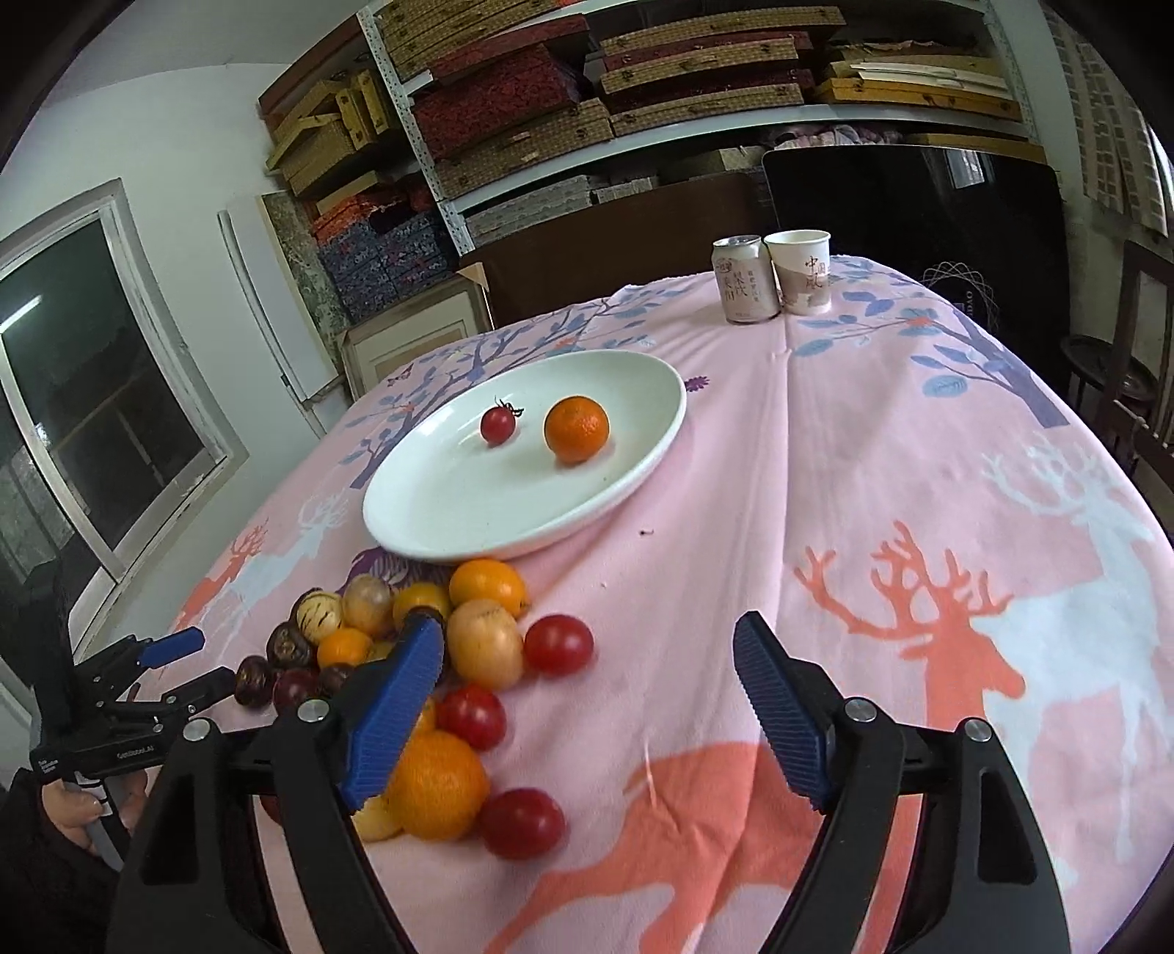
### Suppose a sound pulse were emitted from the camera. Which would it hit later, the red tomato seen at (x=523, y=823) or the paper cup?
The paper cup

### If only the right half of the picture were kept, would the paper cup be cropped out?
No

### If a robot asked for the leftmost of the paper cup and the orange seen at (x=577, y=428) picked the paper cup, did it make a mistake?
Yes

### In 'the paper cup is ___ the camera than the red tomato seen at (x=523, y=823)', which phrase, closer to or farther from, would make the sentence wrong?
Closer to

